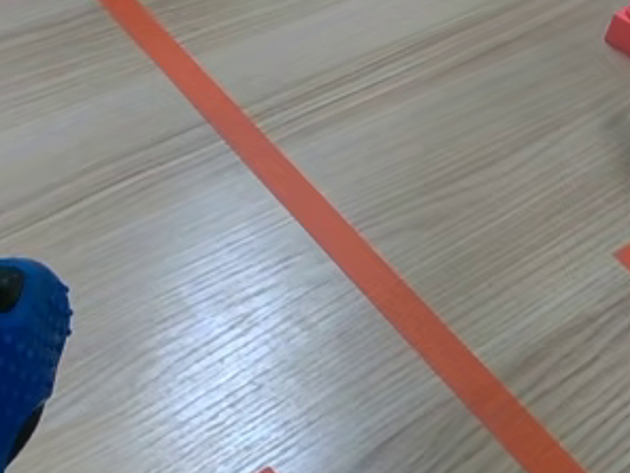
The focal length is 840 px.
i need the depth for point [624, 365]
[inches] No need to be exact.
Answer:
It's roughly 14 in from the lens.
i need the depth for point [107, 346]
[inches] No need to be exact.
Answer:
It's roughly 14 in from the lens.
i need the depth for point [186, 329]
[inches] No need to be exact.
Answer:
It's roughly 14 in from the lens.
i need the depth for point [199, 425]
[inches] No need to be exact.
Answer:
It's roughly 13 in from the lens.
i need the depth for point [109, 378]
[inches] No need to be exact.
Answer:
It's roughly 14 in from the lens.
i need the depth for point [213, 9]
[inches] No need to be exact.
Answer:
It's roughly 20 in from the lens.
